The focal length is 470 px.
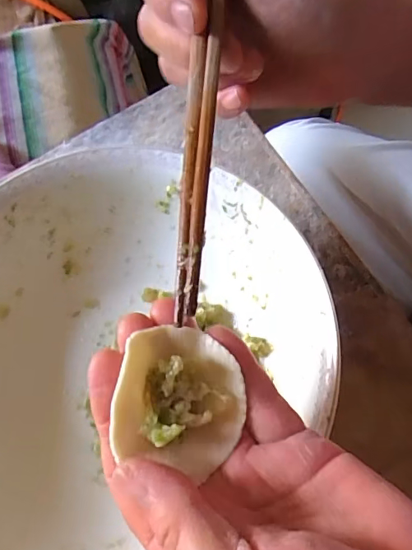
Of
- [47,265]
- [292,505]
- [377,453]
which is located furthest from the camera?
[47,265]

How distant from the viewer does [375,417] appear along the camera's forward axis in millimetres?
262

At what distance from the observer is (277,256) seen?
24.7 cm

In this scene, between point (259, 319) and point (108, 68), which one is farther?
point (108, 68)

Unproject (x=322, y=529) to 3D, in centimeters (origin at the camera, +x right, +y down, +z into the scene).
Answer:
(3.9, 8.5, 15.3)

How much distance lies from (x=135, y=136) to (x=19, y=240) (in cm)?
12.3

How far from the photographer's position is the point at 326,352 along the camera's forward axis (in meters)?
0.213

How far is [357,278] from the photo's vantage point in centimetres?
29.3

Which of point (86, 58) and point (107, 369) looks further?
point (86, 58)

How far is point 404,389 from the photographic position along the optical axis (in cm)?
26.6

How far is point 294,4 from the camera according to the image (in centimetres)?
18.5

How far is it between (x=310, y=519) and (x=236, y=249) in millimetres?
153

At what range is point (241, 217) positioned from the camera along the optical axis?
0.837 ft

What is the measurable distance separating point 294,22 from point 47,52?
391 mm

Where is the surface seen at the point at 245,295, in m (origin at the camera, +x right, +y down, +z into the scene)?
(0.024, 0.012, 0.276)

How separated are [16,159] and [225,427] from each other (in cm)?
36.0

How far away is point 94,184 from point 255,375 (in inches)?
6.21

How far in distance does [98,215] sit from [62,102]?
0.240 metres

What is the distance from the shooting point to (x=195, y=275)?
6.38 inches

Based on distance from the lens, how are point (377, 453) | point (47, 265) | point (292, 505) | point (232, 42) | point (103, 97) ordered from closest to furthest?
point (292, 505) → point (232, 42) → point (377, 453) → point (47, 265) → point (103, 97)

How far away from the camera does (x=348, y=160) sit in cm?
42.7

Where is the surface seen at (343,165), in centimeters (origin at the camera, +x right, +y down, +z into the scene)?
(12.9, -10.2, 42.5)

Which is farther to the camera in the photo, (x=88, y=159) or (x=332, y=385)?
(x=88, y=159)
